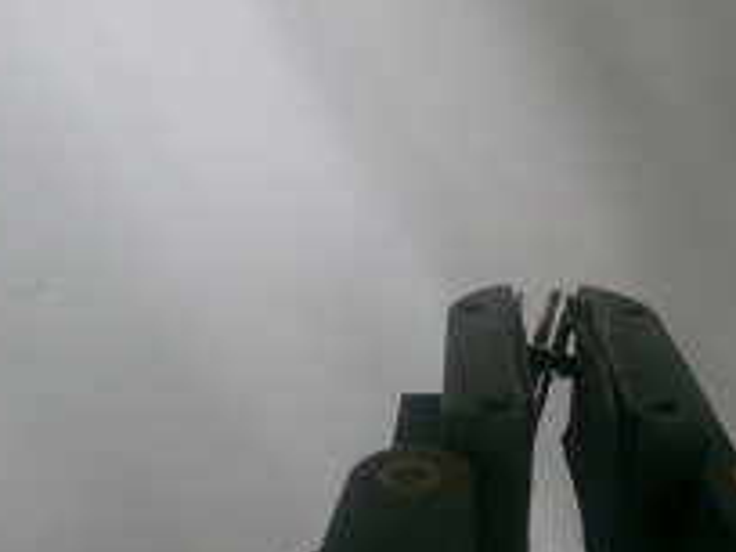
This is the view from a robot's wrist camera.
**Pixel <182, 348> from the bare white sheet near <167, 174>, distance? Tell me briefly.**
Taking depth into account, pixel <182, 348> and the bare white sheet near <167, 174> are 33 mm apart.

**Please compute the straight-line distance between pixel <23, 460> and pixel <546, 539>. Tell me briefly.**
The distance from pixel <23, 460> to pixel <546, 539> is 104 mm.

**what is distance of pixel <474, 106> to the camera
Tell me briefly.**
Pixel <474, 106> lies at roughly 149 mm from the camera.

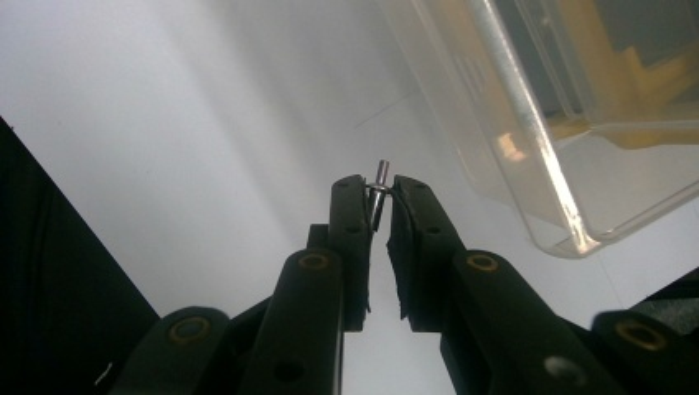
**Pixel <571, 37> from pixel <467, 218>, distance? Tell me briefly.**
Taking depth into account, pixel <571, 37> and pixel <467, 218> are 164 mm apart.

**Please compute the straight-line distance between pixel <295, 223> and pixel <325, 277>. Tell me briefly.**
The distance from pixel <295, 223> to pixel <325, 277> is 223 mm.

**what is distance of pixel <317, 122> to the camera
Tell me briefly.**
Pixel <317, 122> lies at roughly 278 mm from the camera.

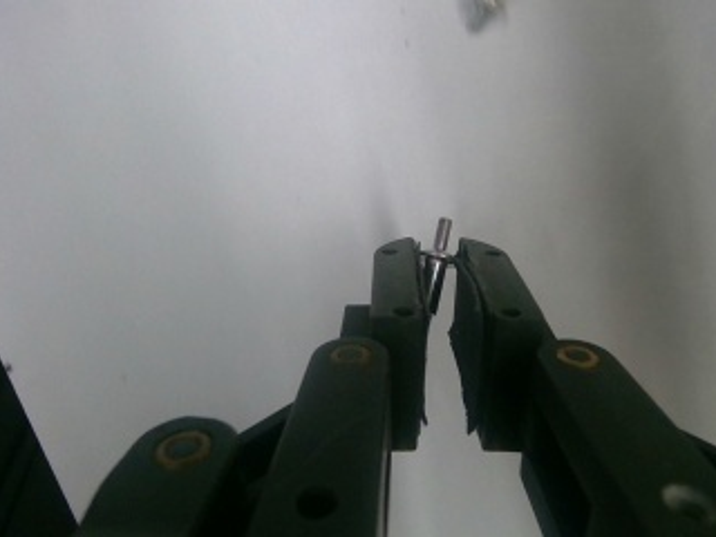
**The small metal screw near <439, 256> from pixel <271, 115>, distance? Tell me briefly.**
Taking depth into account, the small metal screw near <439, 256> and pixel <271, 115> are 62 mm apart.

**Please compute the straight-line distance between pixel <513, 245> and pixel <464, 213>. Tell me briefly.**
The distance from pixel <513, 245> to pixel <464, 213> is 16 mm.

**what is distance of the small metal screw near <439, 256> to the camera
Tell me briefly.**
The small metal screw near <439, 256> lies at roughly 95 mm from the camera.

